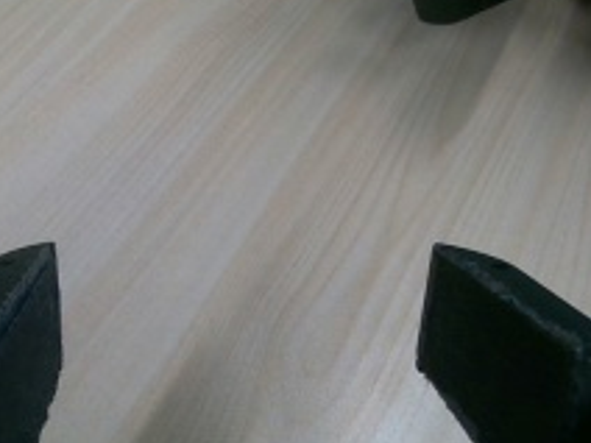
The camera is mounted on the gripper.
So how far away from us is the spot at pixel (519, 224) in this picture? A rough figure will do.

Roughly 22 centimetres.

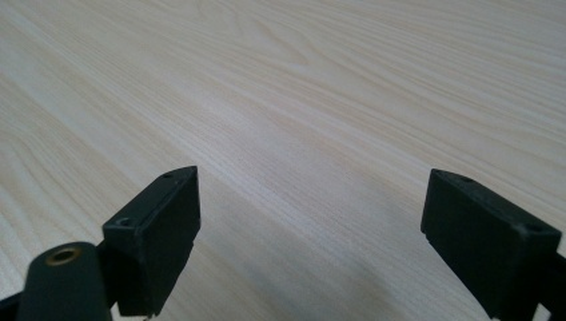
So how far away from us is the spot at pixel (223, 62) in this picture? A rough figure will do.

Roughly 20 centimetres.

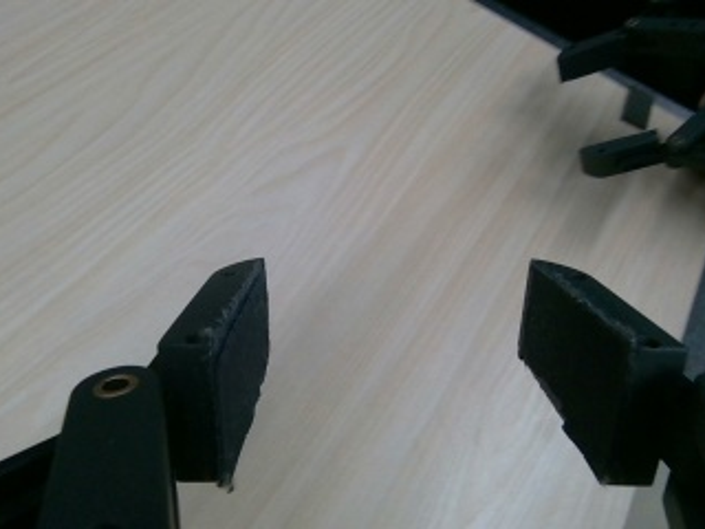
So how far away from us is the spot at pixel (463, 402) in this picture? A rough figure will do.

Roughly 24 centimetres.

